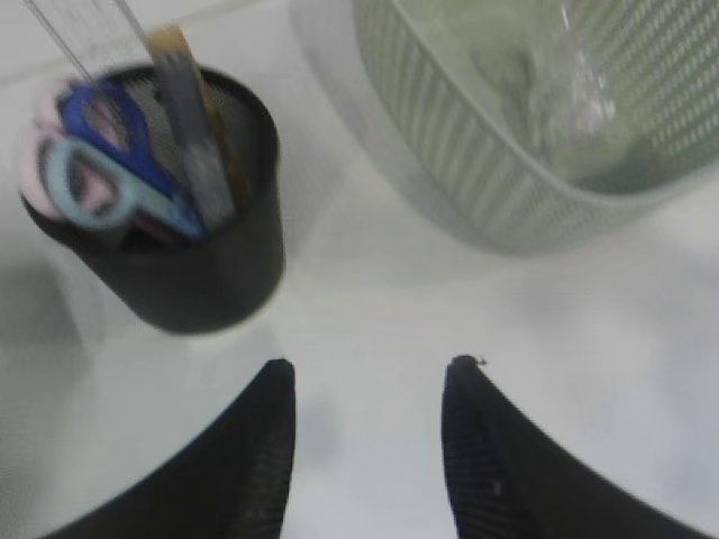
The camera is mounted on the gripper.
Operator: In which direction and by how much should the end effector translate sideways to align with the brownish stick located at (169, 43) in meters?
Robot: left 0.064 m
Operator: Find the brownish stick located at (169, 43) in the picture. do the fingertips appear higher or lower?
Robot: lower
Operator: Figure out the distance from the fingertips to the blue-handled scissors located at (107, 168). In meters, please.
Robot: about 0.117 m
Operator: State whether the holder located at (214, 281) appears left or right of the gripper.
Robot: left
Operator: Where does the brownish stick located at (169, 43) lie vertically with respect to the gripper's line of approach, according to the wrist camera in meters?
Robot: up 0.071 m
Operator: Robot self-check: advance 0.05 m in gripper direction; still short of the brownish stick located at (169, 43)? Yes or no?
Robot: yes
